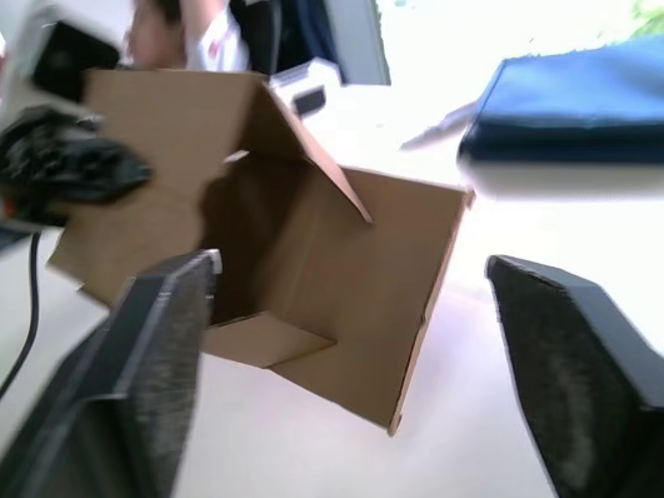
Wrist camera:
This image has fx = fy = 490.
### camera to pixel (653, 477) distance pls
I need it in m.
0.065

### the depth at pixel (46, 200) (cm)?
23.6

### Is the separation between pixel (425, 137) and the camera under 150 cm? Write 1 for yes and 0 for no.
1

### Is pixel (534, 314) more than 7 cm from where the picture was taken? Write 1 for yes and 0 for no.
1

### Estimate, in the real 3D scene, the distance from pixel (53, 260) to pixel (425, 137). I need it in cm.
46.8

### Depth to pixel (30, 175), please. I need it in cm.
23.0

